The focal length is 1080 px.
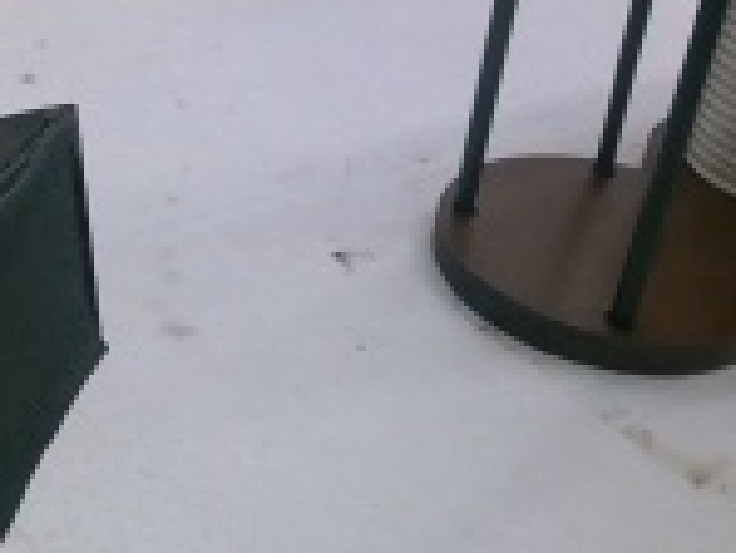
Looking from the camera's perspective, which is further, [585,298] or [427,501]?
[585,298]

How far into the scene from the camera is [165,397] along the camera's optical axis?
0.261 m

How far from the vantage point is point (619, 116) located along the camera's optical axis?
14.01 inches

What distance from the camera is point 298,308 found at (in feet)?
0.980

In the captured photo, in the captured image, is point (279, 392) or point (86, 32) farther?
point (86, 32)

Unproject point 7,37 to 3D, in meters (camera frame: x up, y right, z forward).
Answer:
(0.097, -0.145, 0.428)

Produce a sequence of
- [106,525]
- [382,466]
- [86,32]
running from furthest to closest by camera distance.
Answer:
1. [86,32]
2. [382,466]
3. [106,525]

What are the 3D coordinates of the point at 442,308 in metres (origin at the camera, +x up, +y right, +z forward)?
(-0.009, 0.021, 0.307)

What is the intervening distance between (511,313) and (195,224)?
100mm

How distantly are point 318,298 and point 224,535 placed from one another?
0.294 feet

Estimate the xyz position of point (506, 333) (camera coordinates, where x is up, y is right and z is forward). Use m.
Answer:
(-0.015, 0.038, 0.300)

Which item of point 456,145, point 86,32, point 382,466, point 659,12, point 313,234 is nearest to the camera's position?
point 382,466

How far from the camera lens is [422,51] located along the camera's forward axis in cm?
47.8

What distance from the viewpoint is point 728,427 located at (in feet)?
0.914

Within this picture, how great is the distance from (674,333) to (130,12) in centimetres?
28.9

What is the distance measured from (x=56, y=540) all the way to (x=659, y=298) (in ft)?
0.567

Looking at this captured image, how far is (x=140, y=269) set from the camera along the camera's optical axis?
304 millimetres

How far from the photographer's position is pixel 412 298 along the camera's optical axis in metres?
0.309

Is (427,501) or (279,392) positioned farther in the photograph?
(279,392)

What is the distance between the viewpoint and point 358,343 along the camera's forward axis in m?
0.288

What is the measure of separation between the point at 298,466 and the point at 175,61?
0.232 m

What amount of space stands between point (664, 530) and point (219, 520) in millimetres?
98

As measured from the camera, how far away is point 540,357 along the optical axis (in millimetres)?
292
